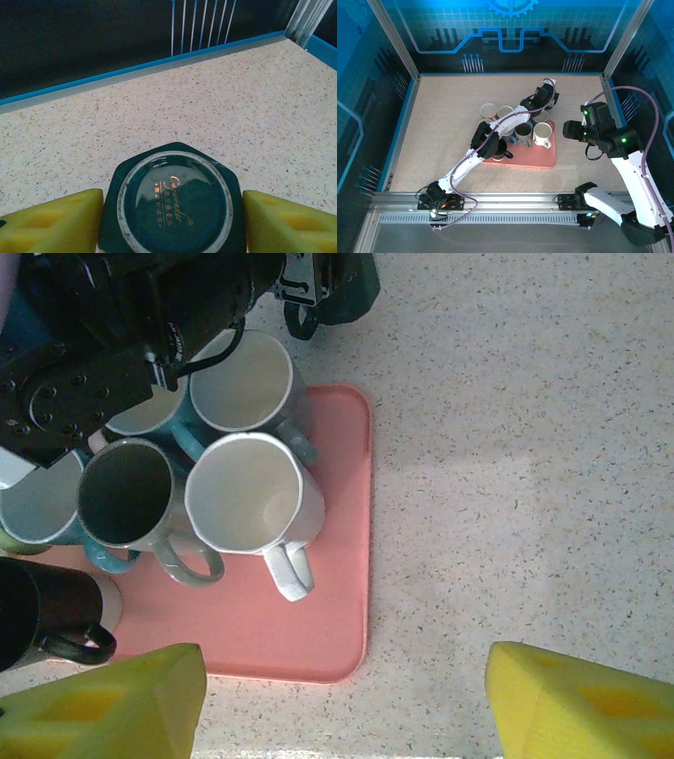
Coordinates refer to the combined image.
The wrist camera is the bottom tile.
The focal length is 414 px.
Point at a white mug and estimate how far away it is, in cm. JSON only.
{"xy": [253, 490], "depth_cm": 34.6}
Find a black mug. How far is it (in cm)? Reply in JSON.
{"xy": [42, 617], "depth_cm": 30.1}
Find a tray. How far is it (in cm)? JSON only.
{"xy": [337, 601], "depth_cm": 36.1}
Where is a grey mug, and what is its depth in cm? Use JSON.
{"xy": [127, 490], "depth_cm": 32.8}
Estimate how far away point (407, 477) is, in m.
0.371
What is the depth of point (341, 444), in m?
0.386
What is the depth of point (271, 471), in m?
0.337
